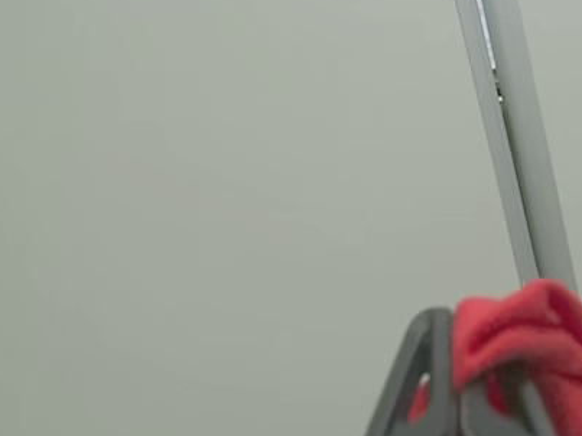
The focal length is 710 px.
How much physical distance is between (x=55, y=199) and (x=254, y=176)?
0.161 meters

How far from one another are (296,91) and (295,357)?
25.0 centimetres

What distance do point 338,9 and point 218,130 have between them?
168mm

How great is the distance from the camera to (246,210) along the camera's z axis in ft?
2.206

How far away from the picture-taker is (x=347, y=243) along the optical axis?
69.7 centimetres

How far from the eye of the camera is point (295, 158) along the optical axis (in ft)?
2.257

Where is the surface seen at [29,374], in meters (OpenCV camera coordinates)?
(-0.203, 0.127, 0.619)

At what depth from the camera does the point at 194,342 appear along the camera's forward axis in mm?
655

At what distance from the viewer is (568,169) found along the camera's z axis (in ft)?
2.522

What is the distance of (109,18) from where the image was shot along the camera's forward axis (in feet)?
2.140

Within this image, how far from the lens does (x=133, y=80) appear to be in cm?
65.5

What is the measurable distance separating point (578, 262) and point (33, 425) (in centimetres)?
56.4

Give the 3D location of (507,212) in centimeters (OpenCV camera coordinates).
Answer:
(23.5, -0.8, 74.8)

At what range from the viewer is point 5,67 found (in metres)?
0.630

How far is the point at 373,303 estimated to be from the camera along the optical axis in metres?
0.701

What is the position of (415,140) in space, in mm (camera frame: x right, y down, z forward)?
(127, -80, 723)

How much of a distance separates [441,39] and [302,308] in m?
0.312
